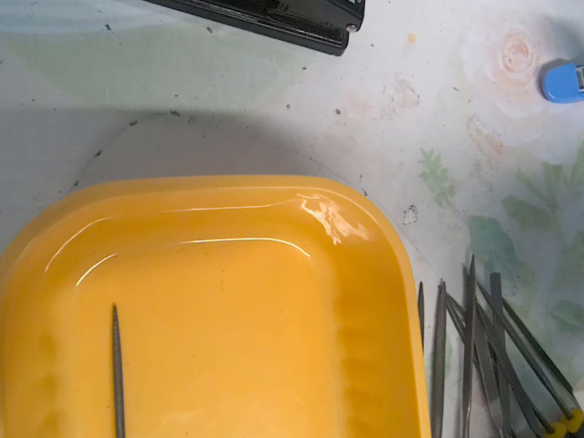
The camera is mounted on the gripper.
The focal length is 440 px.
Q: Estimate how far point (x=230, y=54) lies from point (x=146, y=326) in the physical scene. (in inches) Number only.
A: 5.6
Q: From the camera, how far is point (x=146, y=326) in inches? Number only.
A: 8.5
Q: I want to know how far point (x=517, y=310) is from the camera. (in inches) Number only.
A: 11.5
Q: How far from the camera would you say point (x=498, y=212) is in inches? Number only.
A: 11.6
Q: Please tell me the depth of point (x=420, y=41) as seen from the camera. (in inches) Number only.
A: 11.4
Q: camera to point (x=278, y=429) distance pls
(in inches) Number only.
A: 9.1
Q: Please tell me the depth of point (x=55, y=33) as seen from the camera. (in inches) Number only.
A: 8.7
